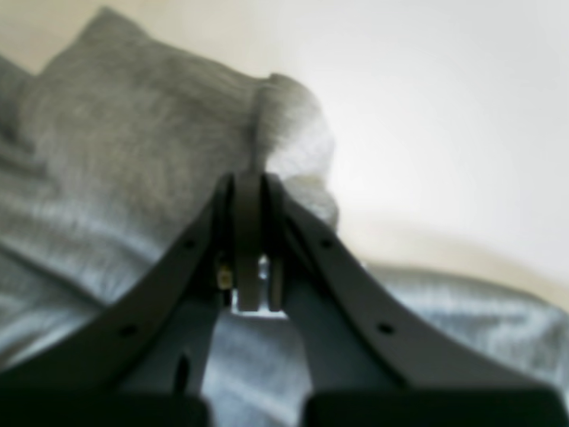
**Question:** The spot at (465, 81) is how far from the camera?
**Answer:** 158mm

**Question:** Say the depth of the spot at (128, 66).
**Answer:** 149mm

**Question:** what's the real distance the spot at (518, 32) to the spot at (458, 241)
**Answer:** 100mm

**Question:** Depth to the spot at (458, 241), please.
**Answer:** 159mm

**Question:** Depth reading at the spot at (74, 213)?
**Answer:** 144mm

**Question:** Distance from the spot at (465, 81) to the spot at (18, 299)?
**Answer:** 235mm

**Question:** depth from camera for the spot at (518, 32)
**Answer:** 157mm

